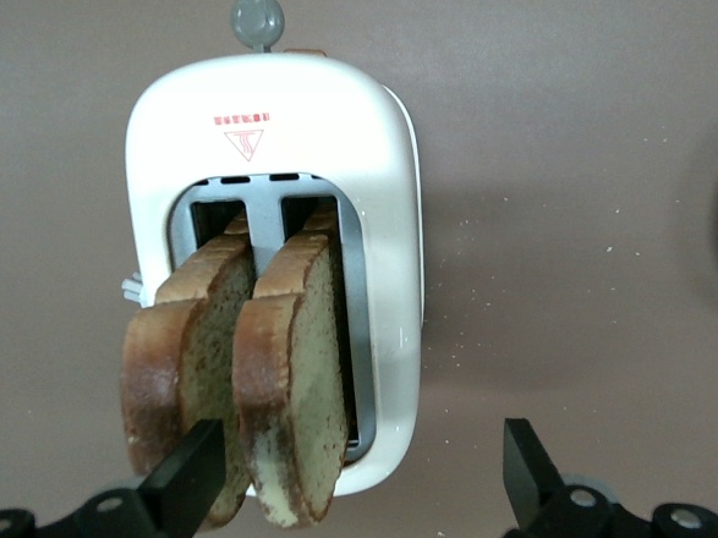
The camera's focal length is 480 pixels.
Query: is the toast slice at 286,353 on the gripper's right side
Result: No.
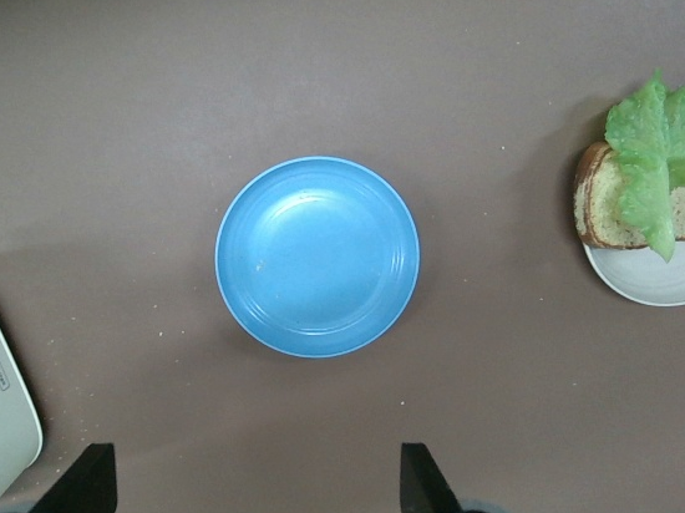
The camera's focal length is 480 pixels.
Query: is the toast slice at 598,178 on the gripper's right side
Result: Yes.
